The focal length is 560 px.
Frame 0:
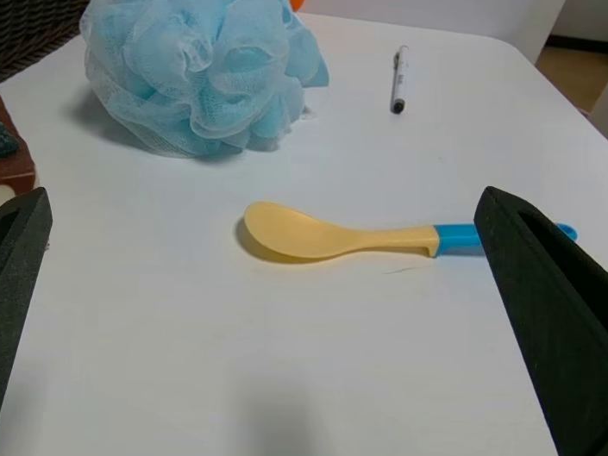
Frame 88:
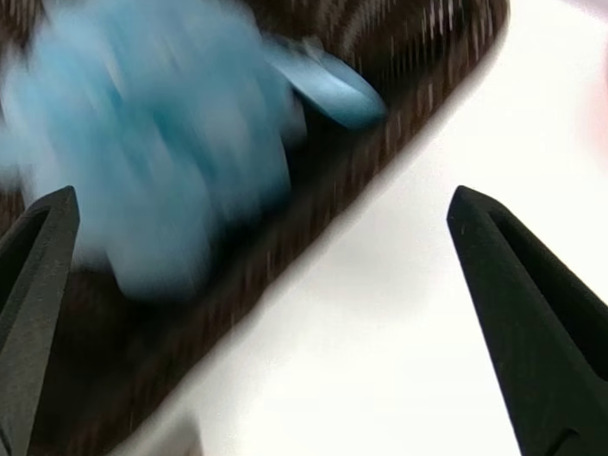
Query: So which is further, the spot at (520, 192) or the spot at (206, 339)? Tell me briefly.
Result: The spot at (520, 192) is further away.
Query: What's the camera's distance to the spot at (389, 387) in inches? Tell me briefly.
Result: The depth is 13 in.
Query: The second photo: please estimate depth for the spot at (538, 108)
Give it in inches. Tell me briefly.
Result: 15 in.
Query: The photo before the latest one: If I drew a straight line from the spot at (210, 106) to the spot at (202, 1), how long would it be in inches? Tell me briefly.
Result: Best guess: 2 in.
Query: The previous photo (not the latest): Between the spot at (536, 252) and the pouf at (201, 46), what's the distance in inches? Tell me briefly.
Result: Estimated: 9 in.
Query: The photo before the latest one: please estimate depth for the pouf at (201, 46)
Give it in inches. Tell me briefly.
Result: That's 11 in.
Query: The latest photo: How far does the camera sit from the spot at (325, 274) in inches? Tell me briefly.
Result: Roughly 14 in.
